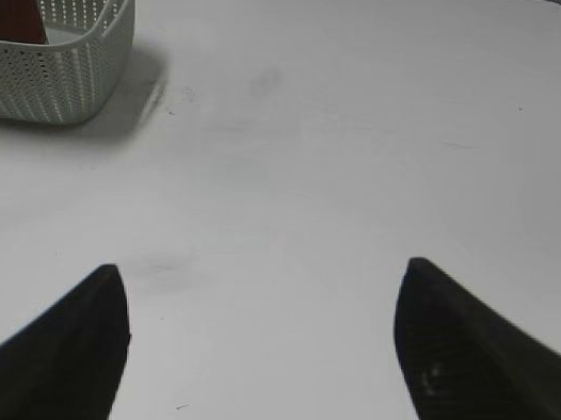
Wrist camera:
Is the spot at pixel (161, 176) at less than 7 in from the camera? no
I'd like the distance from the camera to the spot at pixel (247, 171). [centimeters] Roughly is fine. Estimated at 42 cm.
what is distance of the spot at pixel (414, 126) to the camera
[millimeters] 469 mm.
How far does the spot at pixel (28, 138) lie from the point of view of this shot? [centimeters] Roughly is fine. About 42 cm.
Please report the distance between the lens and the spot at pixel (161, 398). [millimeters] 307 mm, roughly.
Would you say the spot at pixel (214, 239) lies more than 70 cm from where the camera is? no
